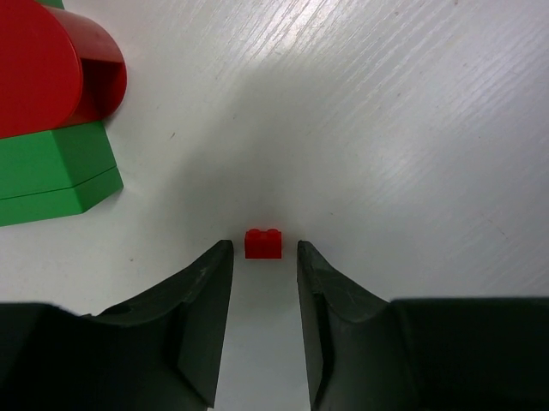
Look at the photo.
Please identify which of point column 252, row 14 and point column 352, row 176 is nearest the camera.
Point column 252, row 14
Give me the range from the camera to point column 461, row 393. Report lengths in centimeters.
Approximately 2.9cm
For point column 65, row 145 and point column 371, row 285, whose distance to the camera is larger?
Point column 371, row 285
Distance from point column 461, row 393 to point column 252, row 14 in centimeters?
Approximately 12.4cm
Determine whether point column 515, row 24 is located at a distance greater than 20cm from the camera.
No
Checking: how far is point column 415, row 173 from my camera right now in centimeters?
Approximately 13.6cm
